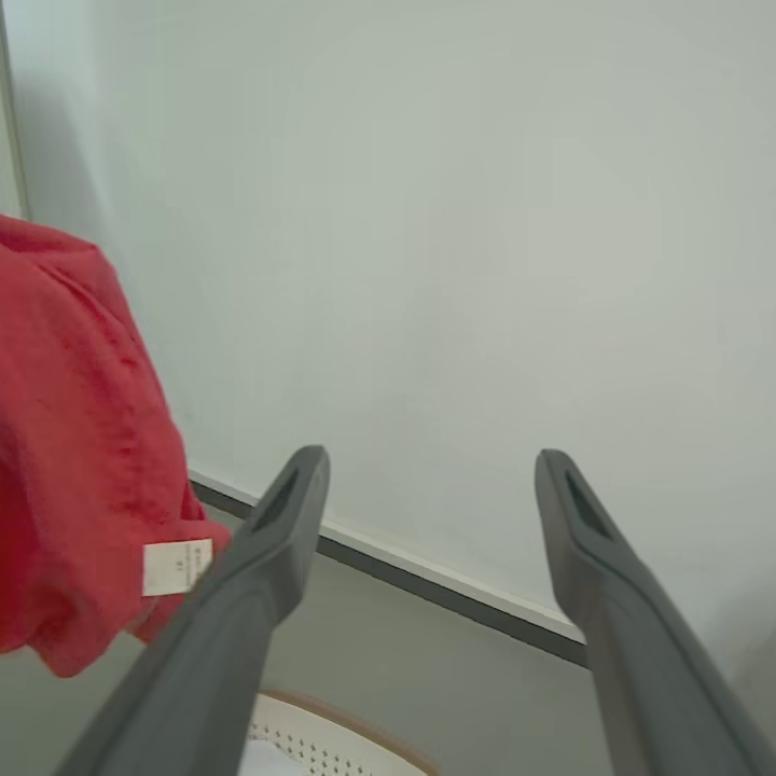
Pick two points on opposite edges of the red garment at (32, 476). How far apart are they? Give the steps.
Real size ≈ 18.2 cm
Edges: (29, 223), (35, 648)
Size in pixels = √((35 - 29)² + (648 - 223)²) = 425 px
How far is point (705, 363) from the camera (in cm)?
52.0
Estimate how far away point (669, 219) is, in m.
0.493
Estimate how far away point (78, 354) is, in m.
0.217
